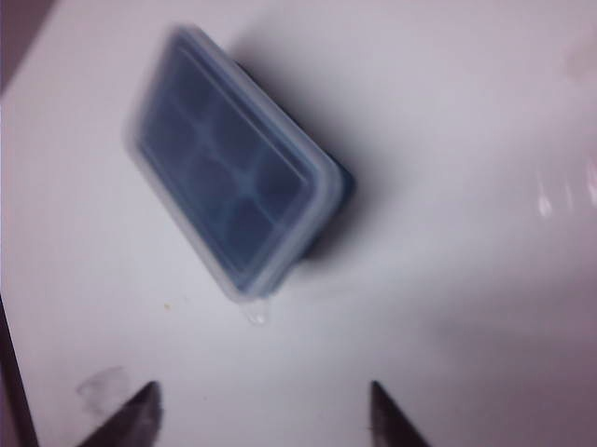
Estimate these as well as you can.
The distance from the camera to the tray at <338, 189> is 0.14 m.
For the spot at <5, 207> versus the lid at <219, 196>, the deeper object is the spot at <5, 207>.
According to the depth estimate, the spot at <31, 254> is 0.43 m from the camera.
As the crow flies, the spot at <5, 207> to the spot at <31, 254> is 0.08 m.
